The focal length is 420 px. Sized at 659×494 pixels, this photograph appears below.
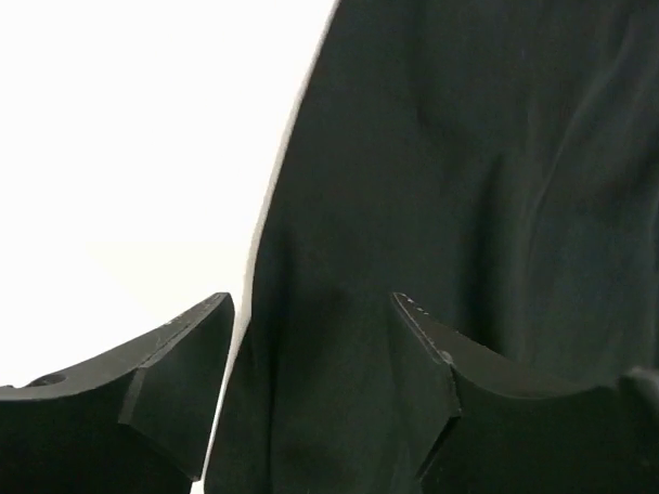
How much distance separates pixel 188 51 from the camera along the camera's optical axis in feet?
0.514

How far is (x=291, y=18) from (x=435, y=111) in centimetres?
7.2

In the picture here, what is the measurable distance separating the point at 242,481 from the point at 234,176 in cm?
12.1

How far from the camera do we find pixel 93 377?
2.98 inches

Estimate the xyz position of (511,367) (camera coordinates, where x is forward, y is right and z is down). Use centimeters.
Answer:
(8.0, 3.5, 2.3)

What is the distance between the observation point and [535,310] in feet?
0.685

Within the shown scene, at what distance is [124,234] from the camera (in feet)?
0.493

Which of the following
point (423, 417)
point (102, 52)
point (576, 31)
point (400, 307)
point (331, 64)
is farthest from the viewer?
point (576, 31)

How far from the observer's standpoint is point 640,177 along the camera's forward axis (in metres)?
0.227

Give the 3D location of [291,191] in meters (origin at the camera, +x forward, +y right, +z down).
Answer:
(0.169, -0.015, -0.022)

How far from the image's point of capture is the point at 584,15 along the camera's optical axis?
0.697 ft

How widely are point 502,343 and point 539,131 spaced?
4.10 inches

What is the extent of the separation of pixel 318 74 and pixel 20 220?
0.399 ft

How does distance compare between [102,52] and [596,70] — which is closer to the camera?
[102,52]

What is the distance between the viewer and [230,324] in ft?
0.485

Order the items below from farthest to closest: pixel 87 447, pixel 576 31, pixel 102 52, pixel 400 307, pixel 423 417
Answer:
pixel 576 31, pixel 102 52, pixel 400 307, pixel 423 417, pixel 87 447

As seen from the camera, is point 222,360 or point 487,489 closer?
point 487,489

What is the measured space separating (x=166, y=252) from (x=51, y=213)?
40 mm

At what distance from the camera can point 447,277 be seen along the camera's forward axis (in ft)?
0.630

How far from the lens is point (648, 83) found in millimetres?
227

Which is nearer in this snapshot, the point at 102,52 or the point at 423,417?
the point at 423,417

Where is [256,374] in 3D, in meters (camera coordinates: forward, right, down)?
(0.165, -0.029, 0.050)

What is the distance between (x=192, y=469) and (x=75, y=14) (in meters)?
0.153
